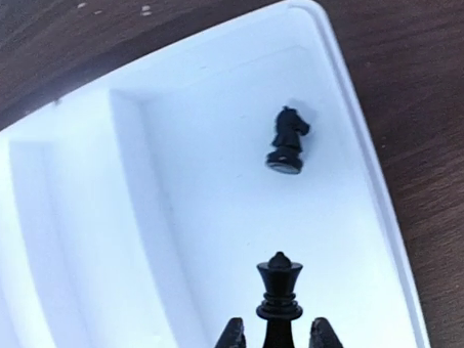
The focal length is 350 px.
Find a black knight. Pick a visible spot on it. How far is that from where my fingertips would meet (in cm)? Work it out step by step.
Where the fingertips would meet: at (278, 334), depth: about 9.2 cm
Black knight: at (288, 139), depth: about 16.4 cm
Ahead = object depth - fingertip depth = 16.4 - 9.2 = 7.2 cm
Right of the fingertips: about 0.6 cm
Down from the fingertips: about -5.9 cm
Total distance = sqrt(ahead^2 + right^2 + down^2) = sqrt(7.2^2 + 0.6^2 + (-5.9)^2) = 9.3 cm
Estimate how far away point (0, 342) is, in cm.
16.6
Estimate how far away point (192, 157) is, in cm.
17.9
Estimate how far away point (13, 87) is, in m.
0.210
